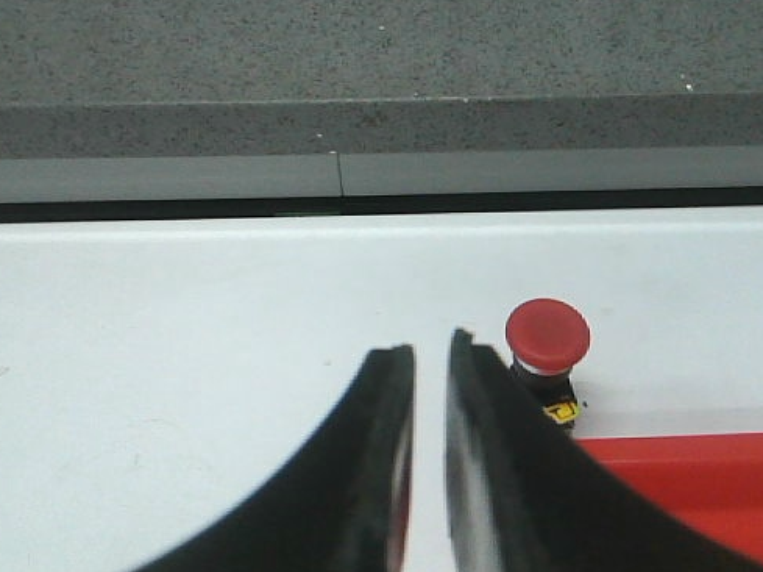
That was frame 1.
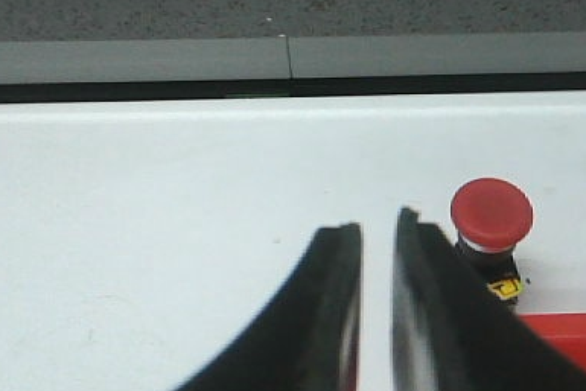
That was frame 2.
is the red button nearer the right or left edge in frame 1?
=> Right.
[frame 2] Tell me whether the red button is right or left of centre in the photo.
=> Right.
